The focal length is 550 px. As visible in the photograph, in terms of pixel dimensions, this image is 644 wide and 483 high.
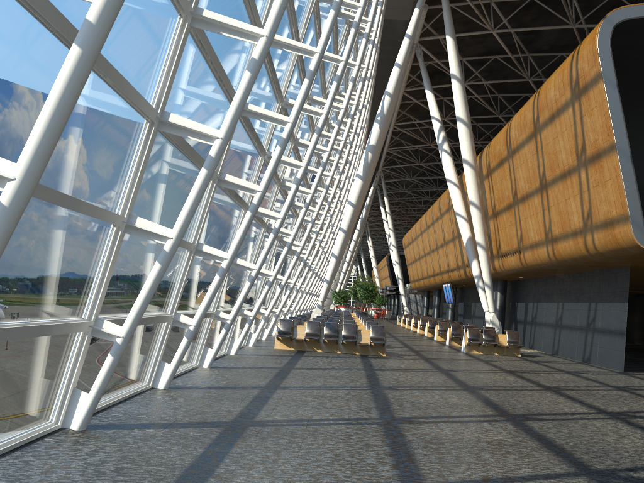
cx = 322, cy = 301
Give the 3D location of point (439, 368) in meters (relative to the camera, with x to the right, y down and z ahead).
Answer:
(2.90, 1.65, 13.63)

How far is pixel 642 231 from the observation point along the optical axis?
12.3m

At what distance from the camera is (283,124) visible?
27.4 ft

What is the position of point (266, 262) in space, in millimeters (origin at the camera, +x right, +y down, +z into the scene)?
(-1597, -1123, 15912)

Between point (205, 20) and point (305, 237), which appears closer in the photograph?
point (205, 20)

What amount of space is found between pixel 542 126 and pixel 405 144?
39.0 m

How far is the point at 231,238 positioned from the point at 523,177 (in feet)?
37.7

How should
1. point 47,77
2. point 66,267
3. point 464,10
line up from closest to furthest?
1. point 47,77
2. point 66,267
3. point 464,10

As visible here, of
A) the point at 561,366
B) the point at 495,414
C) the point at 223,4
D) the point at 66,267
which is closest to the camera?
the point at 66,267

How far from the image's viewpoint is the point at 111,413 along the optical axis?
21.5ft

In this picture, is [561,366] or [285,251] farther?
[561,366]

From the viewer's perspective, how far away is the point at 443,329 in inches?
992

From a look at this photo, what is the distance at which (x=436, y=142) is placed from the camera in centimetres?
5351

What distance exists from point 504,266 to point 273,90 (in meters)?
14.6

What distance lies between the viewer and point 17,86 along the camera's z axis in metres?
3.62

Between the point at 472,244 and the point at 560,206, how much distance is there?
30.9 ft

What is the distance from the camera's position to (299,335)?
53.6ft

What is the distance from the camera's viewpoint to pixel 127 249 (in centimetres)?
615

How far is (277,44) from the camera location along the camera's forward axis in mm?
8361

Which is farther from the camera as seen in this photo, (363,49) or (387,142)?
(387,142)

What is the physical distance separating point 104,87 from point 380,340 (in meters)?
12.3

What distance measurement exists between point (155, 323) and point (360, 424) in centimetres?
313

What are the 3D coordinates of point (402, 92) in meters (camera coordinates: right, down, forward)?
(4.93, -12.80, 33.86)
